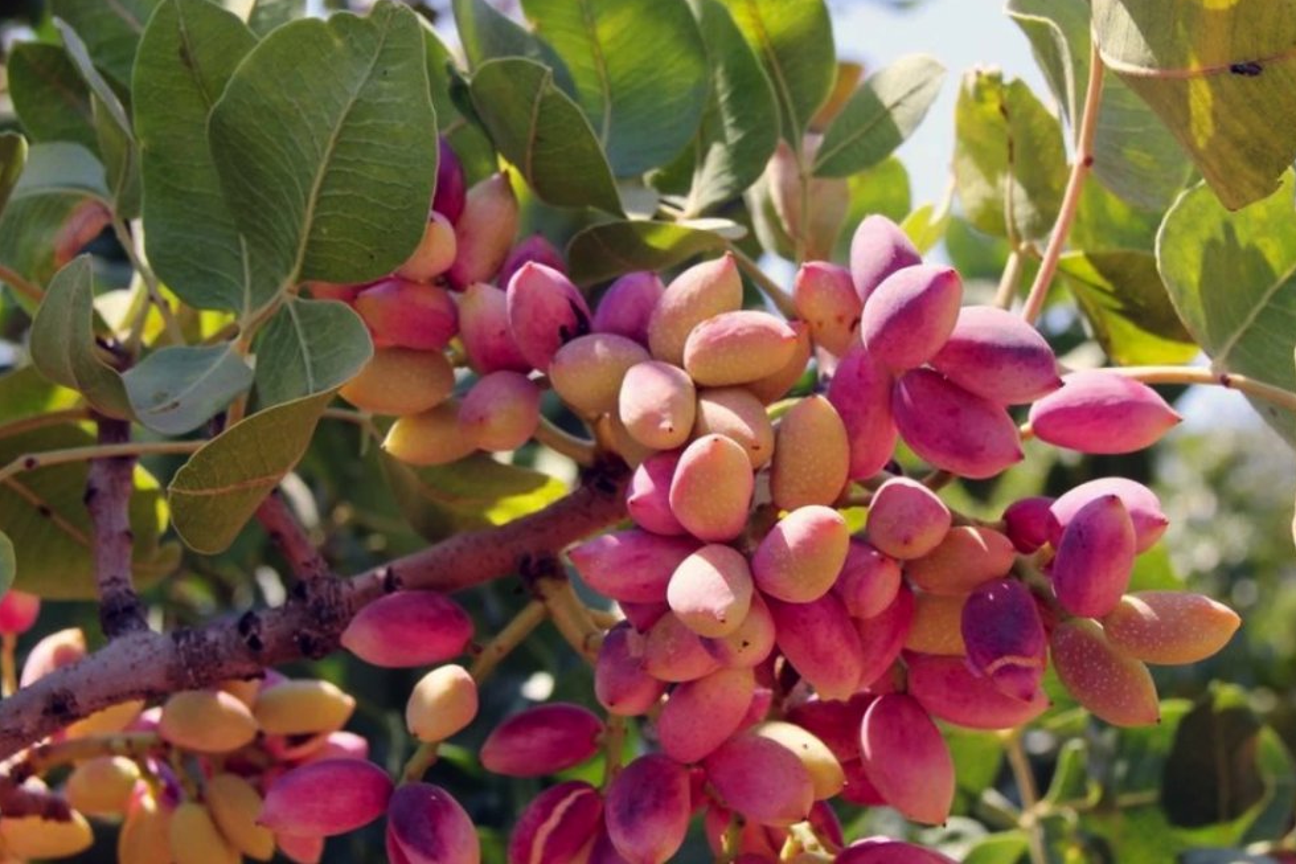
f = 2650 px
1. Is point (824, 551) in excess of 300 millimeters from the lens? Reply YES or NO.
YES
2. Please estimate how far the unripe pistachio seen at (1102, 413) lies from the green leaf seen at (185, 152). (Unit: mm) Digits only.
158
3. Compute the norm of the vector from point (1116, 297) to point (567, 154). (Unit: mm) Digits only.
112
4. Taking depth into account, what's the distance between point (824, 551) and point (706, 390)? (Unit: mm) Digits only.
38
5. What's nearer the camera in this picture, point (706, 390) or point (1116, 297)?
point (706, 390)
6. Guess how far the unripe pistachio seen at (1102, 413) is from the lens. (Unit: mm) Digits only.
414
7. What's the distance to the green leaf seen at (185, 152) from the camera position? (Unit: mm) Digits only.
447
